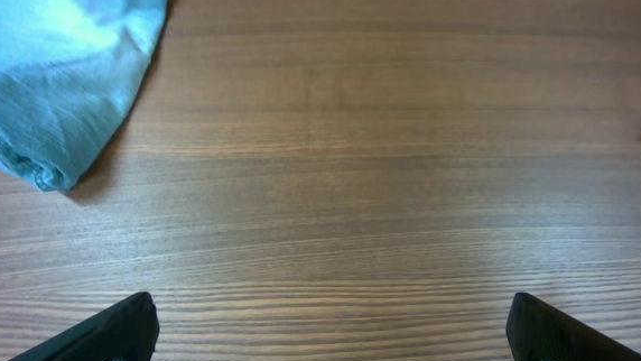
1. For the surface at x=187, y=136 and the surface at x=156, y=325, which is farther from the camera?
The surface at x=187, y=136
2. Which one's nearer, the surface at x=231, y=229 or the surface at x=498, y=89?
The surface at x=231, y=229
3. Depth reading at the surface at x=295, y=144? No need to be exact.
366 mm
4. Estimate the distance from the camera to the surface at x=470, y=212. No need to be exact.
361 mm
